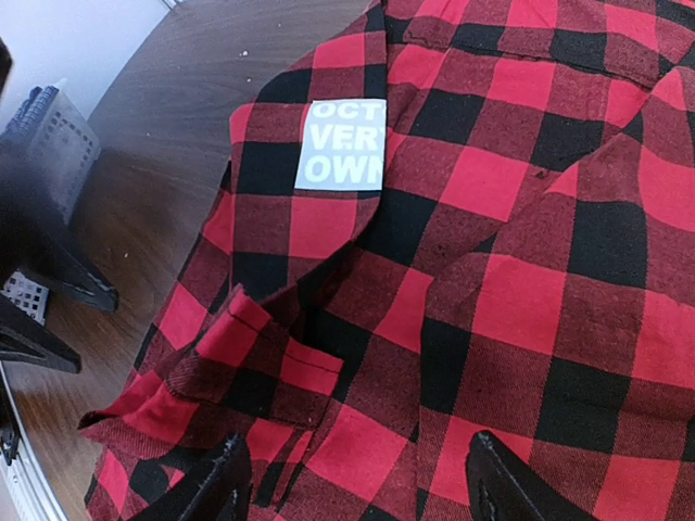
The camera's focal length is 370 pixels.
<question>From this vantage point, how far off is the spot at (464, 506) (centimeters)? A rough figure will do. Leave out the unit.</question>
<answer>13</answer>
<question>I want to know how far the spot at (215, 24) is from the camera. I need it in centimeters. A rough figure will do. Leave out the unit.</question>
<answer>40</answer>
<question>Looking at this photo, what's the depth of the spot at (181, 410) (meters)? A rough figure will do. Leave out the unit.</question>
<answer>0.11</answer>
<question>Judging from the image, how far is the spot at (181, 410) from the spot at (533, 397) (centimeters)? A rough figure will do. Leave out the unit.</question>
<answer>14</answer>
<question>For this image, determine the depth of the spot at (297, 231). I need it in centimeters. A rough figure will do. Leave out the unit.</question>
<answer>21</answer>
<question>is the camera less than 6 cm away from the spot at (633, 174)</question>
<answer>no</answer>
